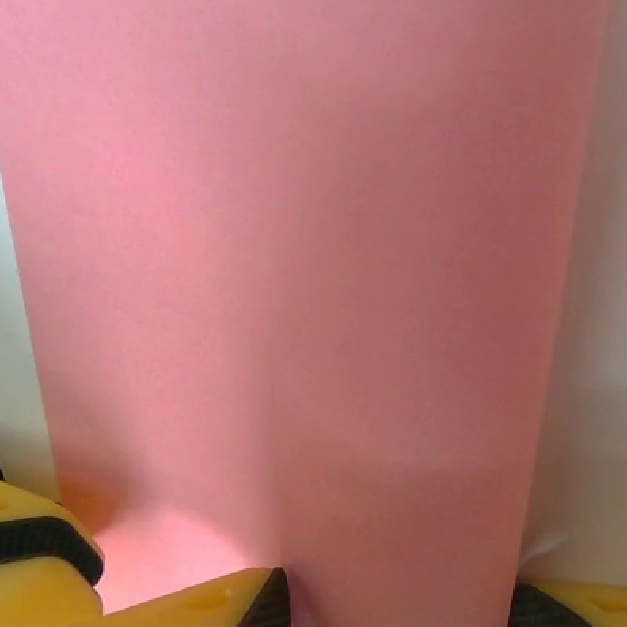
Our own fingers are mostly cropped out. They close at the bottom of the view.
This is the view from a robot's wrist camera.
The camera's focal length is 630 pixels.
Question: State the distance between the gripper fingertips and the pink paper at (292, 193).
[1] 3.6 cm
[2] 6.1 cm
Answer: [2]

